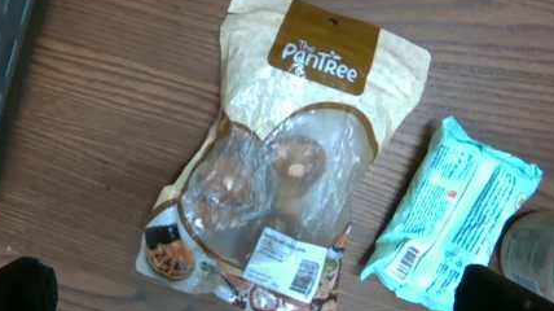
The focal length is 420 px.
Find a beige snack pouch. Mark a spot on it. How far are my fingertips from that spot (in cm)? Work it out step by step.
Where the fingertips would meet: at (247, 283), depth ≈ 9.5 cm
Beige snack pouch: at (322, 75), depth ≈ 28.5 cm
Forward = object depth − fingertip depth = 28.5 − 9.5 = 19.0 cm
Right of the fingertips ≈ 4.9 cm
Down from the fingertips ≈ -7.3 cm
Total distance = √(forward² + right² + down²) = √(19.0² + 4.9² + (-7.3)²) = 20.9 cm
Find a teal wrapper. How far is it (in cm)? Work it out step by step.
Location: (475, 183)
Edge pixels: (405, 299), (493, 148)
Size in pixels = √((493 − 405)² + (299 − 148)²) = 175 px
Actual size ≈ 12.1 cm
Distance from the camera = focal length × actual size ÷ size in pixels = 420 × 12.1 ÷ 175 = 29.0 cm
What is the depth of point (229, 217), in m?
0.281
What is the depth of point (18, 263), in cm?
8.8
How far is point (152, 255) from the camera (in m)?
0.280
